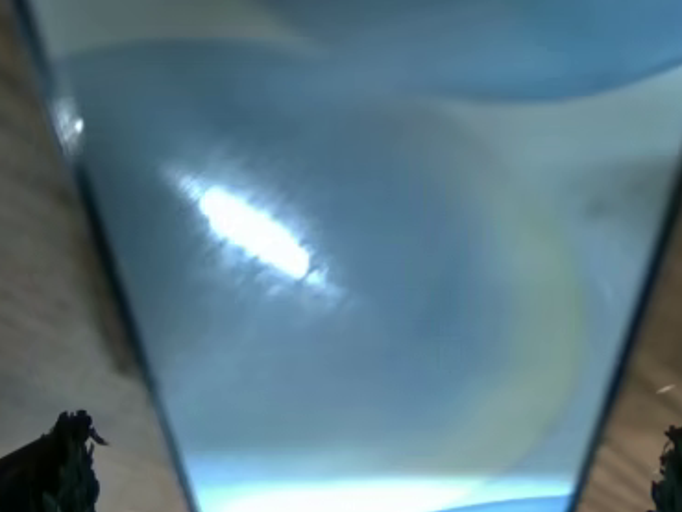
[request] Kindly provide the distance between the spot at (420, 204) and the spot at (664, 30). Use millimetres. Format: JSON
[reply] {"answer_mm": 38}
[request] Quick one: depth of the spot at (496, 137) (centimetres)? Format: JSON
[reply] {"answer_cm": 8.0}
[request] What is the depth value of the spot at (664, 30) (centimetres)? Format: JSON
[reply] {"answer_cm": 7.0}
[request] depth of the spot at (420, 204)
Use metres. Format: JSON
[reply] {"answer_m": 0.086}
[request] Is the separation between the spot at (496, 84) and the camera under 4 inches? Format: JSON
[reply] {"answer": true}
